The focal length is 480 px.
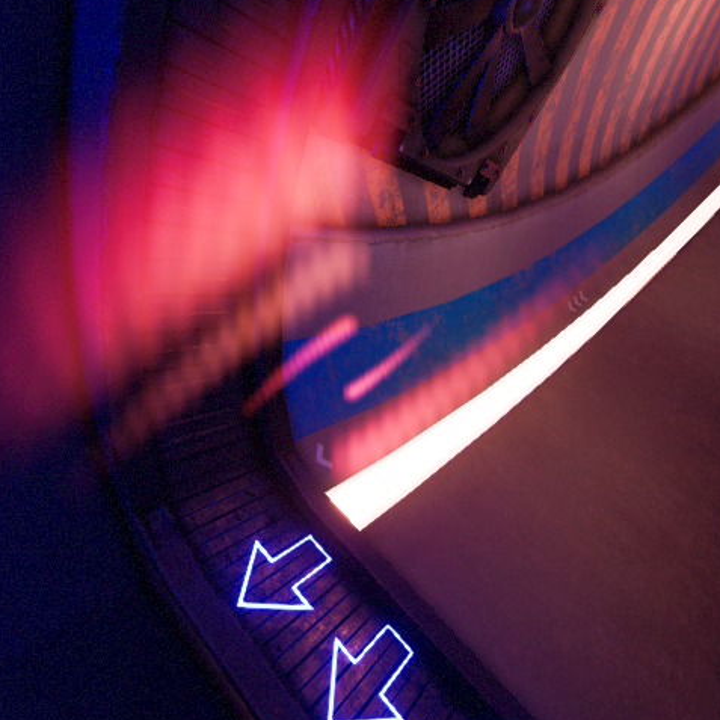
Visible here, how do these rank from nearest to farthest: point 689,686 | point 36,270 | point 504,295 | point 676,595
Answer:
point 36,270 < point 689,686 < point 676,595 < point 504,295

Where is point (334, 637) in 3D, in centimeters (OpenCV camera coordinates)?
(-28, 302, 523)

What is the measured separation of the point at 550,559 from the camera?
8.87 metres

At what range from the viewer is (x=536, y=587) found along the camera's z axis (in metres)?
8.22

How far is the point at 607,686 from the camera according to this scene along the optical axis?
7.22 metres

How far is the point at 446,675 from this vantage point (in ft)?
17.9

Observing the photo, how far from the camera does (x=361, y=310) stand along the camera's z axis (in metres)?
9.09

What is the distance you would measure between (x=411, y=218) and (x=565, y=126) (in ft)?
24.3

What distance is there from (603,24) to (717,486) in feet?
39.9

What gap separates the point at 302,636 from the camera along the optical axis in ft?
16.6

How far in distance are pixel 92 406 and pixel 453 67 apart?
24.8ft

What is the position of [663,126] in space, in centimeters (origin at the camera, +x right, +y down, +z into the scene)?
(1280, -990, 2078)

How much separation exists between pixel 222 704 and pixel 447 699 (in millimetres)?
2506

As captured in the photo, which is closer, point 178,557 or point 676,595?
point 178,557

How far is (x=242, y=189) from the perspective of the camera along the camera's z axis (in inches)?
233

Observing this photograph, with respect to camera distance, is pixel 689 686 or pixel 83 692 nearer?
pixel 83 692

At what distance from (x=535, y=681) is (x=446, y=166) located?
822 cm

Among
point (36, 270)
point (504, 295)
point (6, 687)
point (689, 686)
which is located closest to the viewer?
point (6, 687)

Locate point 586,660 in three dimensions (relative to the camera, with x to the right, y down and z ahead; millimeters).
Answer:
(3456, 4594, 7432)

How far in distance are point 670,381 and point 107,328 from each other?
1676 cm

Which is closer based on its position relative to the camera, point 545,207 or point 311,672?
point 311,672

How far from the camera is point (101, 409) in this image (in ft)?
15.8

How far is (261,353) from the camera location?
6447mm
